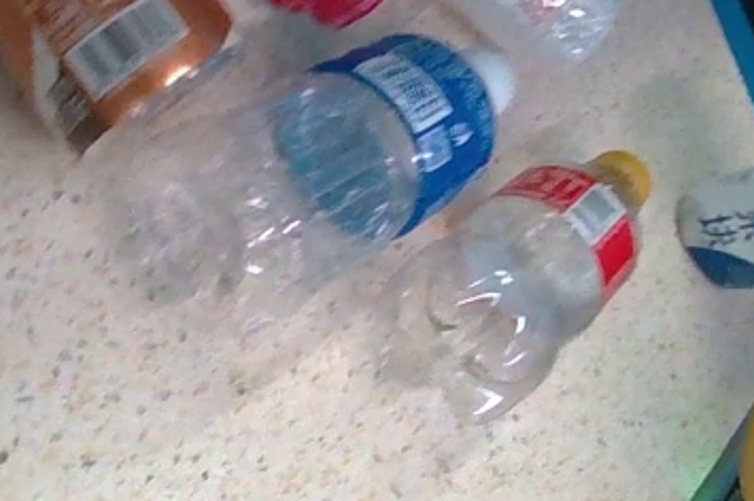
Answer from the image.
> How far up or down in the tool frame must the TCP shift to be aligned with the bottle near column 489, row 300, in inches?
down by 3.9
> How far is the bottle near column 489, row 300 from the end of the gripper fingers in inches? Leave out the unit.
7.3
